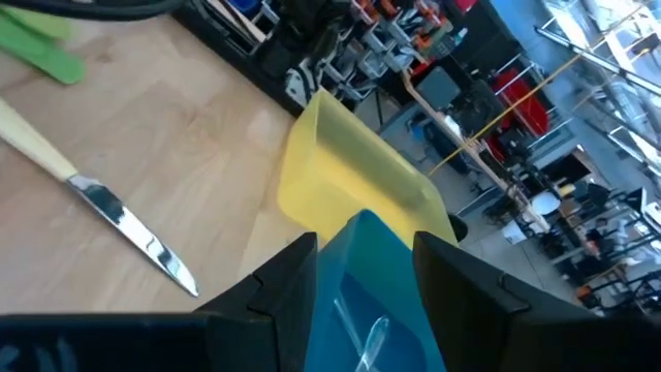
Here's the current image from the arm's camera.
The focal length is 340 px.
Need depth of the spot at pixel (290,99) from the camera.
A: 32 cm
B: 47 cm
B
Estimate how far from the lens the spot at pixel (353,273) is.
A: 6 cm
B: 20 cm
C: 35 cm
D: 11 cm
C
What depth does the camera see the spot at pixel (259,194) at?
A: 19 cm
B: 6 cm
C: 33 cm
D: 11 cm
C
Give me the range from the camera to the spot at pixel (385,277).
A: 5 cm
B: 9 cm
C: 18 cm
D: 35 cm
D
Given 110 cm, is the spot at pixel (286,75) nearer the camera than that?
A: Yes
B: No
A
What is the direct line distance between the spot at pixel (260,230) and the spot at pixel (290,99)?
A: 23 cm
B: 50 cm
A
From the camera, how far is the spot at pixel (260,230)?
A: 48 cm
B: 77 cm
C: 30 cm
C
